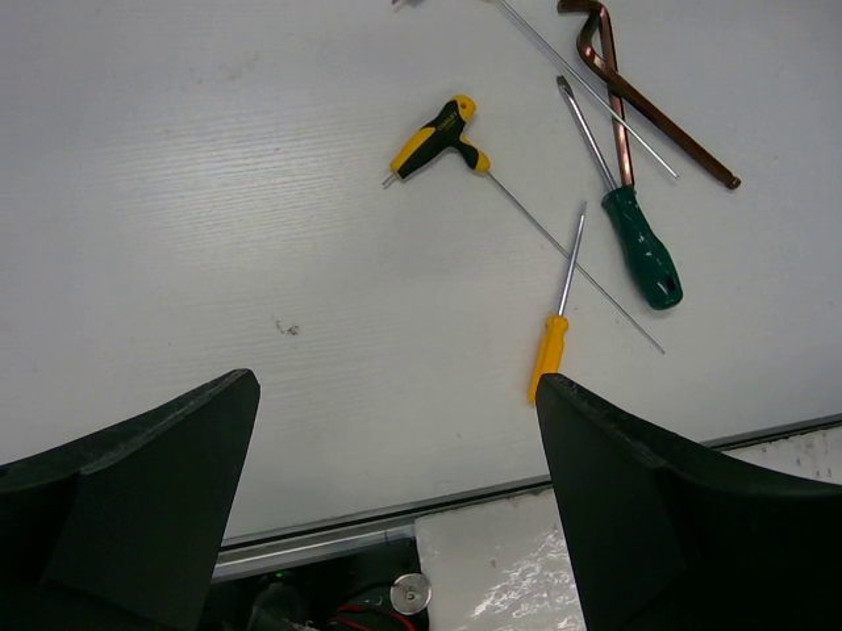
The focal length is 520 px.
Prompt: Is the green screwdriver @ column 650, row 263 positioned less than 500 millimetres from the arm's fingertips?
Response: yes

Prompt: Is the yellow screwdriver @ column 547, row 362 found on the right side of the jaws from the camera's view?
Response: yes

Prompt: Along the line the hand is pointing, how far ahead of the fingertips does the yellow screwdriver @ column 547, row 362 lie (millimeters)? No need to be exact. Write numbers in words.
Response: one hundred thirty-seven millimetres

